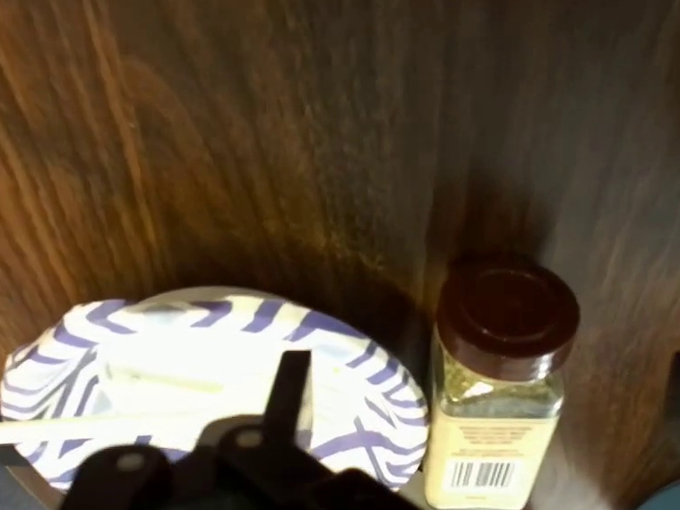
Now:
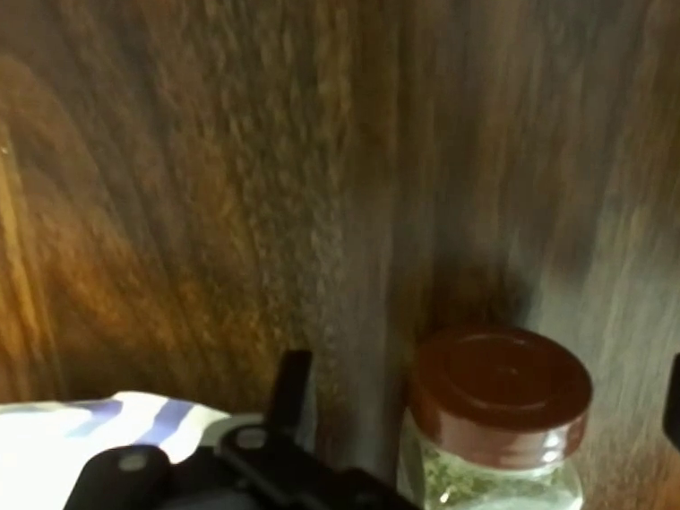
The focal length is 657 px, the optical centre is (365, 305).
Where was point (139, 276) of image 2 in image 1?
[233, 214]
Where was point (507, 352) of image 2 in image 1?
[518, 287]
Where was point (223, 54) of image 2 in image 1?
[300, 57]
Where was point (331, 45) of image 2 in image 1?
[388, 49]
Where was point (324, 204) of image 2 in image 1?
[378, 167]
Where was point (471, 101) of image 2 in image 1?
[503, 92]
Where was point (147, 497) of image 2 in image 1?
on the gripper
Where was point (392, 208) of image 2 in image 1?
[434, 170]
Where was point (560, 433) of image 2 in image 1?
[548, 357]
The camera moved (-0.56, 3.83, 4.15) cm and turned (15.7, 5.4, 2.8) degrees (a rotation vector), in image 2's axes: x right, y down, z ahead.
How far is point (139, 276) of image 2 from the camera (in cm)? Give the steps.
In image 1: (233, 214)
Lens distortion: small
With the camera's turn undone = (233, 214) rotated by (-15.7, -5.4, -2.8) degrees = (167, 404)
Disparity in y = 404 − 276 = 128 px
Pixels from centre = 404 − 305 = 99 px
Depth = (focal length × move down − pixels from centre × move ahead) ÷ disparity = (657 × 3.83 − 99 × 4.15) ÷ 128 = (2516.31 − 410.85) ÷ 128 = 2105.46 ÷ 128 = 16.4 cm
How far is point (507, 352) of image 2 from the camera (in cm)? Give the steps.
In image 1: (518, 287)
Lens distortion: small
With the camera's turn undone = (518, 287) rotated by (-15.7, -5.4, -2.8) degrees = (460, 463)
Disparity in y = 463 − 352 = 111 px
Pixels from centre = 463 − 305 = 158 px
Depth = (focal length × move down − pixels from centre × move ahead) ÷ disparity = (657 × 3.83 − 158 × 4.15) ÷ 111 = (2516.31 − 655.7) ÷ 111 = 1860.61 ÷ 111 = 16.8 cm
